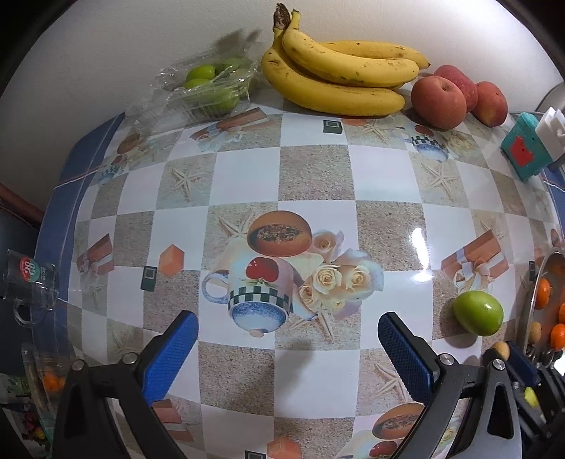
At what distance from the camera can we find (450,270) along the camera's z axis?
153 millimetres

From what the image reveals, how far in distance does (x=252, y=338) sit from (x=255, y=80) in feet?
0.931

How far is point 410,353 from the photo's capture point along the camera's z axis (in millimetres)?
71

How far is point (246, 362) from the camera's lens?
0.155 m

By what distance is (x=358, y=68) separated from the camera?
6.11 inches

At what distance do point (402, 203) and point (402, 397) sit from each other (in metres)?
0.171

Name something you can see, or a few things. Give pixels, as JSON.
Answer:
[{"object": "green fruit", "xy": [478, 312]}]

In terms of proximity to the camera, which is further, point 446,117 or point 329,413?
point 446,117

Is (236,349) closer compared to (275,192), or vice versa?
(236,349)

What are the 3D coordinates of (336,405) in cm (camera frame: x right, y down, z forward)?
(4.0, 12.6, 13.7)

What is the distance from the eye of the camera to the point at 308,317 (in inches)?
6.28

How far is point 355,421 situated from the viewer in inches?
5.14

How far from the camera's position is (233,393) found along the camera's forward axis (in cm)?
14.8

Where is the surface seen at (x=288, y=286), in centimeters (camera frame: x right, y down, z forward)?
(0.2, 2.9, 16.7)

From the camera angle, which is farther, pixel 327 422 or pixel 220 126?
pixel 220 126

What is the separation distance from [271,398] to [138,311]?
0.495ft

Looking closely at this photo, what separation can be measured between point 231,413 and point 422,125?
368 mm

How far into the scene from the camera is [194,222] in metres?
0.190
